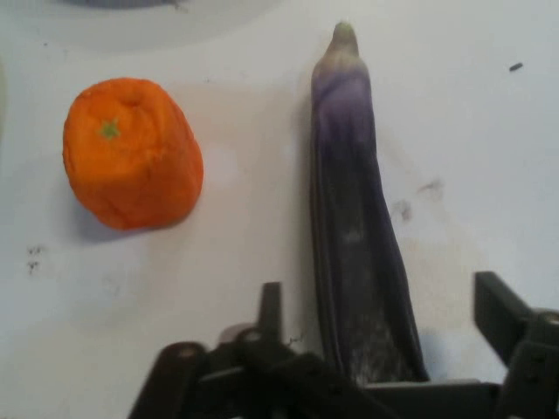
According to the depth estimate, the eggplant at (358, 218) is 236 mm from the camera.
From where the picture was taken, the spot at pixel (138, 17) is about 311 mm away.
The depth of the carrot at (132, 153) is 220 mm.
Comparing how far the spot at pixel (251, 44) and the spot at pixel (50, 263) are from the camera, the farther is the spot at pixel (251, 44).
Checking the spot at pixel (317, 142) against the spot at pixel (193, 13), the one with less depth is the spot at pixel (317, 142).
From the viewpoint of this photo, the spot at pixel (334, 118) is 258 mm away.
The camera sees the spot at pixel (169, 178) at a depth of 230 mm.
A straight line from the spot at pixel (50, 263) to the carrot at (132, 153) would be 75 mm long.
